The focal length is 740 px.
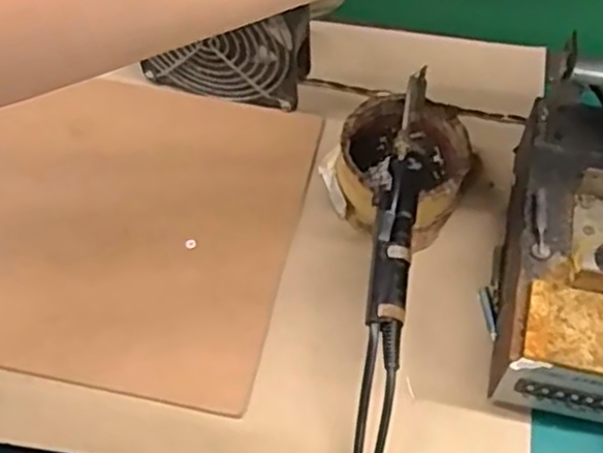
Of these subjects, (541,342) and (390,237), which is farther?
(390,237)

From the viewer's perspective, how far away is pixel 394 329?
400mm

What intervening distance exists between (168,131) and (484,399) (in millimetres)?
282

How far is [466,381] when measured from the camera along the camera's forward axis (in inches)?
17.18

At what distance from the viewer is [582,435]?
414 mm

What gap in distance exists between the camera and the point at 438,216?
491mm

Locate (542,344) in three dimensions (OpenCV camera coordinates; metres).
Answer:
(0.120, 0.059, 0.365)

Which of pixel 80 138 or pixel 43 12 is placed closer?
pixel 43 12

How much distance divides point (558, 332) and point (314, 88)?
0.26 metres

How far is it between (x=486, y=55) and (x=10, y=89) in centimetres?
35.6

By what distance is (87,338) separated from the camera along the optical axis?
0.46 meters

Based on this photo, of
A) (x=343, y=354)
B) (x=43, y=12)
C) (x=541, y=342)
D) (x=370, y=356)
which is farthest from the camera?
(x=343, y=354)

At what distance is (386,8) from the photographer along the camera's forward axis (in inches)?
25.19

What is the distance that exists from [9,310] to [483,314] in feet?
0.96

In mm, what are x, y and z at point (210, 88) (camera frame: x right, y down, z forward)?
(-66, -100, 541)

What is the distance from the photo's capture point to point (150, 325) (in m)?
0.46

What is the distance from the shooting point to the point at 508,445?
412 millimetres

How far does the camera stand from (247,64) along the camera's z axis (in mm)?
524

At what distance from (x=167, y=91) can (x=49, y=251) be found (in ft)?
0.49

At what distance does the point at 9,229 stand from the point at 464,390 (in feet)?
1.01

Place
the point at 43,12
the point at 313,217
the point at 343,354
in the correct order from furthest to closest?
the point at 313,217 > the point at 343,354 > the point at 43,12

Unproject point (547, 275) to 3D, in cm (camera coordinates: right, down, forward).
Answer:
(13.0, 2.6, 38.9)
